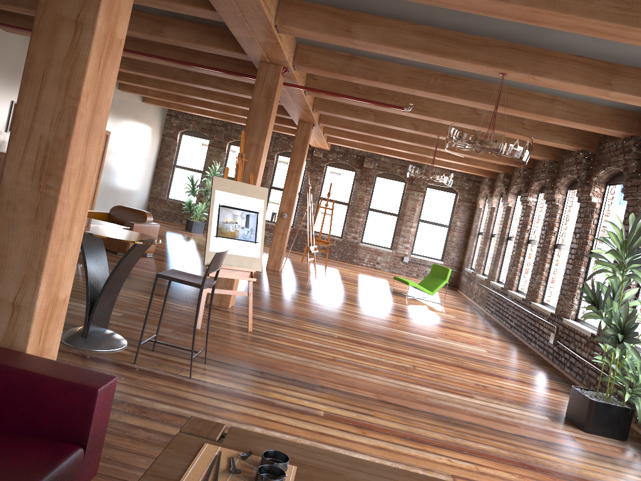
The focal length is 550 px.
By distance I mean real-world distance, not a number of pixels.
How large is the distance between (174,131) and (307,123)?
6.51 meters

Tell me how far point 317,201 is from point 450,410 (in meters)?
11.5

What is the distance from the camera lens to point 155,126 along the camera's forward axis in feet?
51.5

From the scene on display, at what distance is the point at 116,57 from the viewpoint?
2693 millimetres

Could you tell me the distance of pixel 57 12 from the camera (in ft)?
8.10

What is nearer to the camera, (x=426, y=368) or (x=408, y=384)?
(x=408, y=384)

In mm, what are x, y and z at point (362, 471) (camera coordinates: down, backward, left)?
(979, -2117, -159)

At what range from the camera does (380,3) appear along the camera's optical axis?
4972mm

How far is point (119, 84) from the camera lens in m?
13.0

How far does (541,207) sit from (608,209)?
9.40 feet

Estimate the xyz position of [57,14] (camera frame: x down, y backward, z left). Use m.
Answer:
(-0.89, -2.47, 1.17)

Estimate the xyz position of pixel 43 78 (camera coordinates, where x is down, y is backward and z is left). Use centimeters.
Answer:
(-61, -247, 124)

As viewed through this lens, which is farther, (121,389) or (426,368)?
(426,368)

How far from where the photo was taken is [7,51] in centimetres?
904

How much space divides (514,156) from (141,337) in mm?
3533

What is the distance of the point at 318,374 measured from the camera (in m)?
5.04

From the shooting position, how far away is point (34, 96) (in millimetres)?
2477

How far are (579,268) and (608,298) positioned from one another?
261 centimetres

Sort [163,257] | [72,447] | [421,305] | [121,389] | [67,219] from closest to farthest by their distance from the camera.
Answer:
[72,447] < [67,219] < [121,389] < [163,257] < [421,305]

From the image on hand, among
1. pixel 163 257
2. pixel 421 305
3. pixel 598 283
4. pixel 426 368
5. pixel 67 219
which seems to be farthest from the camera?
pixel 421 305

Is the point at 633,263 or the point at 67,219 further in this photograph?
the point at 633,263

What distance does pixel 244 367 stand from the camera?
4767 mm

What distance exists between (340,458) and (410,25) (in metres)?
4.21
